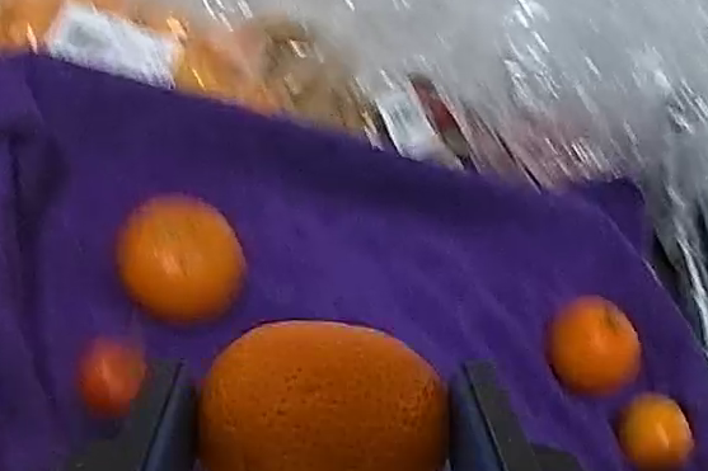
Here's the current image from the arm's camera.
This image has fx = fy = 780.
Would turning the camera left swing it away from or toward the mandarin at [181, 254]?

toward

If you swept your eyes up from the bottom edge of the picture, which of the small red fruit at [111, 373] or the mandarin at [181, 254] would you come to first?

the small red fruit

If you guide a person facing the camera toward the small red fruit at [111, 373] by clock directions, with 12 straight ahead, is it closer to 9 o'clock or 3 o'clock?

3 o'clock

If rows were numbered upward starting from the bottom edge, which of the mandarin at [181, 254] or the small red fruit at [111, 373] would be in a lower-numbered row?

the small red fruit

